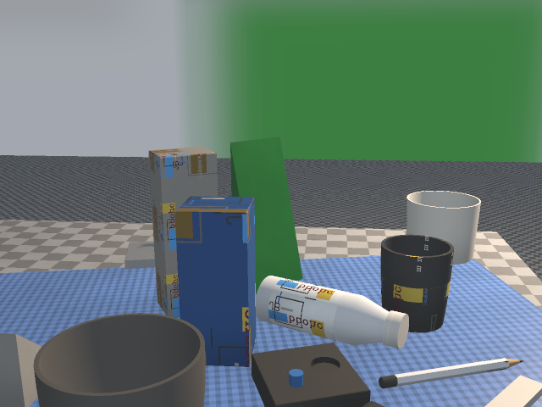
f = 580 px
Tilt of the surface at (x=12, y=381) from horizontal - 90°
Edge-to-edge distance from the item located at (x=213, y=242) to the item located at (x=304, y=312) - 0.016m
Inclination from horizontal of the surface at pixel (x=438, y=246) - 89°
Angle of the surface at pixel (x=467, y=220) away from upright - 3°
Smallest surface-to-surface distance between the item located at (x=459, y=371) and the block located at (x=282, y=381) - 0.023m
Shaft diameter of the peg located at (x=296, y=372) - 0.010m
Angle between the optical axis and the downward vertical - 75°
